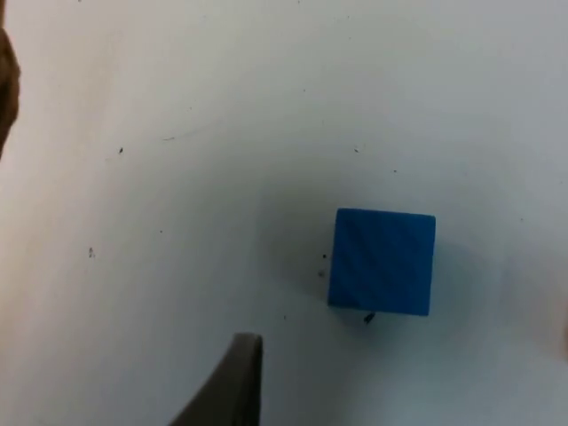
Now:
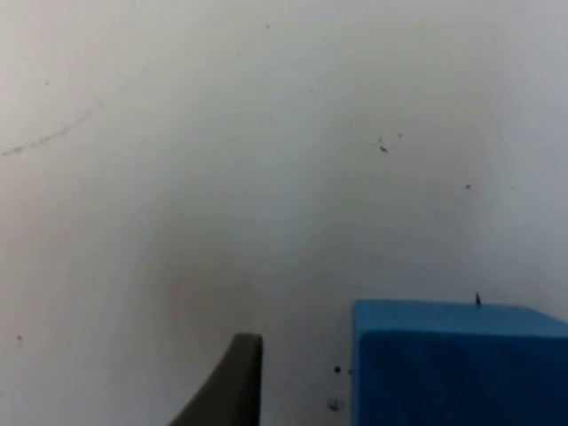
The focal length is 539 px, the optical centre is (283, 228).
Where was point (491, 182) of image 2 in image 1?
[410, 171]
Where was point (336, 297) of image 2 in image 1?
[331, 224]
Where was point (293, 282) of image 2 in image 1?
[309, 215]
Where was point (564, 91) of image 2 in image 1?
[448, 130]
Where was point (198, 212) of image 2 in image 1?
[263, 176]
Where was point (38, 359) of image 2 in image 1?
[172, 247]
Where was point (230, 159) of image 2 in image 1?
[281, 151]
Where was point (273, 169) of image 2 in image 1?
[303, 158]
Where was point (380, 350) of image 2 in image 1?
[350, 222]
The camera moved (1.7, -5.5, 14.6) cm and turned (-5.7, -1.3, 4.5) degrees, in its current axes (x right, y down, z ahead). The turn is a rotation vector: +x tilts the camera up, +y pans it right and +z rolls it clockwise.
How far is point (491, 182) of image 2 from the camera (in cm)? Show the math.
In image 1: (410, 171)
Lens distortion: small
With the camera's turn undone = (410, 171) rotated by (5.7, 1.3, -4.5) degrees = (418, 105)
Parallax in y = 105 − 182 = -77 px
Pixels from centre = 105 − 228 = -123 px
Depth = (focal length × move down − pixels from centre × move ahead) ÷ parallax = (539 × (-5.5) − (-123) × 14.6) ÷ (-77) = (-2964.5 − (-1795.8)) ÷ (-77) = -1168.7 ÷ (-77) = 15.2 cm
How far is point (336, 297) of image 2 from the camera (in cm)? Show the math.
In image 1: (331, 224)
Lens distortion: small
With the camera's turn undone = (331, 224) rotated by (5.7, 1.3, -4.5) degrees = (341, 166)
Parallax in y = 166 − 297 = -131 px
Pixels from centre = 166 − 228 = -62 px
Depth = (focal length × move down − pixels from centre × move ahead) ÷ parallax = (539 × (-5.5) − (-62) × 14.6) ÷ (-131) = (-2964.5 − (-905.2)) ÷ (-131) = -2059.3 ÷ (-131) = 15.7 cm
